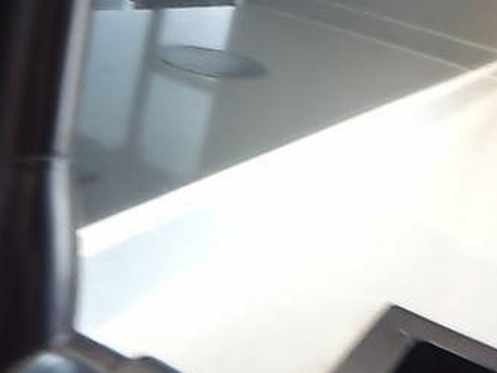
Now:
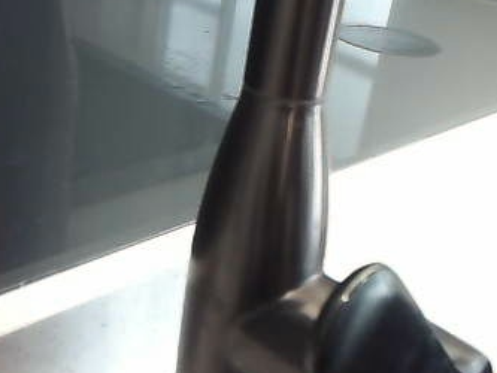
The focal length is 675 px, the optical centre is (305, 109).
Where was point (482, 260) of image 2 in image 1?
[288, 283]
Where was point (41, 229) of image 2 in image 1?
out of view
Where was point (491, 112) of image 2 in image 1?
[304, 135]
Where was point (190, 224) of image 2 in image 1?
out of view
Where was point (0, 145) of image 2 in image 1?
out of view
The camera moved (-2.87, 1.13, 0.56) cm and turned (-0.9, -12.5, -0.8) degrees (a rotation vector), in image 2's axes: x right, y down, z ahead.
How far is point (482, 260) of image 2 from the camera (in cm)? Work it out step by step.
In image 1: (288, 283)
Lens distortion: small
With the camera's turn undone = (288, 283) rotated by (0.9, 12.5, 0.8) degrees = (434, 276)
Shift in x = 434 - 482 = -48 px
Pixels from centre = 434 - 305 = 129 px
Depth = (focal length * move right - pixels from centre * move ahead) / shift = (675 * (-2.87) - 129 * 0.56) / (-48) = (-1937.25 - 72.24) / (-48) = -2009.49 / (-48) = 41.9 cm
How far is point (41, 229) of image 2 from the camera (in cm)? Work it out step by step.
In image 1: out of view, so can't triangulate
Depth by eye ≈ 23.7 cm
